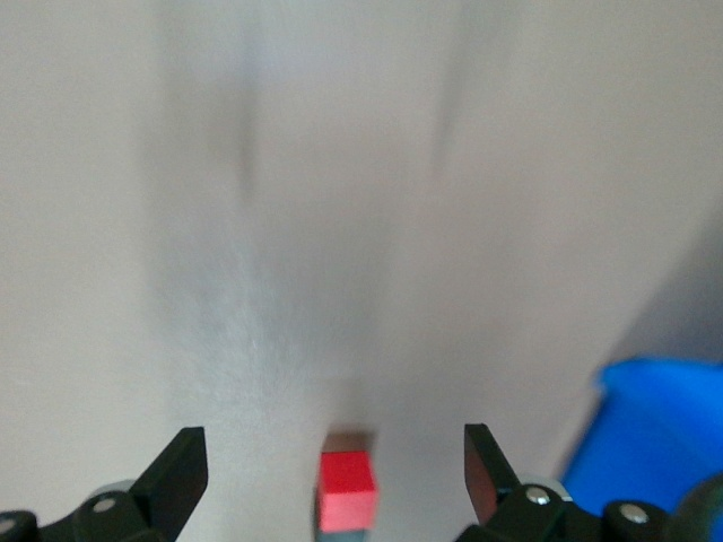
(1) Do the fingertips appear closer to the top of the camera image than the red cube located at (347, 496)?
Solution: yes
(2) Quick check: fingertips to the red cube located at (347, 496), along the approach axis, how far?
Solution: 4.7 inches
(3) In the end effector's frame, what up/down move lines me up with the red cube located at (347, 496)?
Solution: down: 4.2 inches
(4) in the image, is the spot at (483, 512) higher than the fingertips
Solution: no
